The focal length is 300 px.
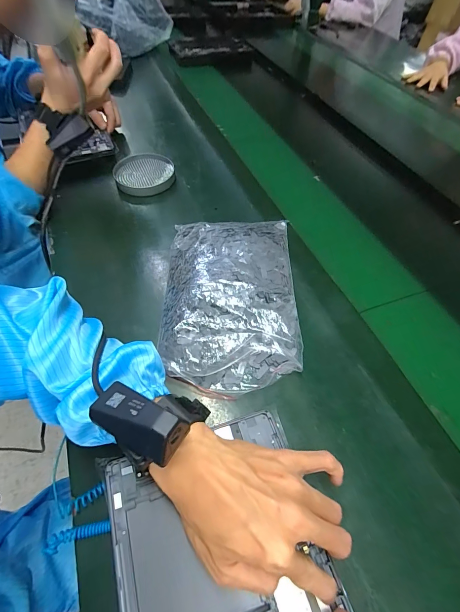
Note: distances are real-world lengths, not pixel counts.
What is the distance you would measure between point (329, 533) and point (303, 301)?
0.274 metres

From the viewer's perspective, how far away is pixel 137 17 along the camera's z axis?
0.979 m

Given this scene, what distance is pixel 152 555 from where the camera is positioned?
0.265m

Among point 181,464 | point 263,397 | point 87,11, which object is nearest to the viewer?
point 181,464

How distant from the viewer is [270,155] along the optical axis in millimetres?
691

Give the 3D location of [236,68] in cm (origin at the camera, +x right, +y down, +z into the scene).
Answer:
(2.1, -80.5, 101.6)

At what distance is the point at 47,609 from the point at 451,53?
173.9 cm

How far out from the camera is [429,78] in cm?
99.8

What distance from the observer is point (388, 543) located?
0.281 m

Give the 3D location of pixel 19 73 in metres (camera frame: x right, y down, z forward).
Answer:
(-0.459, -0.507, 0.653)

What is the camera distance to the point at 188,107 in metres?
0.792

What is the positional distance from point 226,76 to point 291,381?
1.086m

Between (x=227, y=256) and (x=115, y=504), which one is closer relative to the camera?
(x=115, y=504)

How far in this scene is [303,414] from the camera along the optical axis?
1.134 feet

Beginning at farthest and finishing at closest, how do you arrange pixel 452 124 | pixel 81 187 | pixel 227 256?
pixel 452 124 > pixel 81 187 > pixel 227 256

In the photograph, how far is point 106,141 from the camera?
2.028ft

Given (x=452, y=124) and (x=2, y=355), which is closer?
(x=2, y=355)

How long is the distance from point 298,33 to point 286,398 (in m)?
1.672

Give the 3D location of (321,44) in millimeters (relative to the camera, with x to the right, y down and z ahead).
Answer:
(418, -1204, 1379)

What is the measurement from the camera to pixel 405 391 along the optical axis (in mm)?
358

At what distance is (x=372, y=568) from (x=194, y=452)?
0.200 metres

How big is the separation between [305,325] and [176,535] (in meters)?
0.272

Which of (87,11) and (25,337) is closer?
(25,337)
